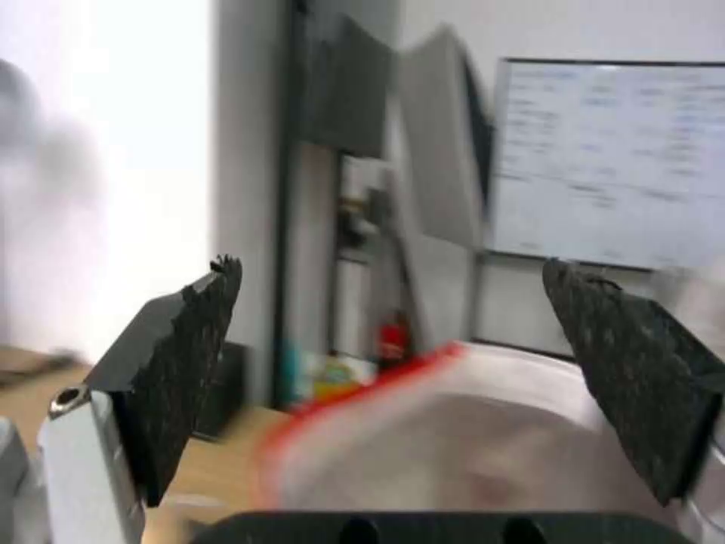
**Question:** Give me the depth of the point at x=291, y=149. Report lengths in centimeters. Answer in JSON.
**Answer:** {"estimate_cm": 79.1}

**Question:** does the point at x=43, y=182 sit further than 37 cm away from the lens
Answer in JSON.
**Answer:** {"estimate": true}

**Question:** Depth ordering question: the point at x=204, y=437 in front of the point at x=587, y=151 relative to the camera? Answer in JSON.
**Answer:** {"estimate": true}

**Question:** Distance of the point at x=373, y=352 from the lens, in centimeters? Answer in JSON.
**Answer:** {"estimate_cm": 260.1}

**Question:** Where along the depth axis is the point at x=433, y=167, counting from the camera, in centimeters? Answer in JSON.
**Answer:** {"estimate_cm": 168.0}

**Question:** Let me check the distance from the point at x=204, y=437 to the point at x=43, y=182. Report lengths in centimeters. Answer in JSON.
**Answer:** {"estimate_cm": 56.4}

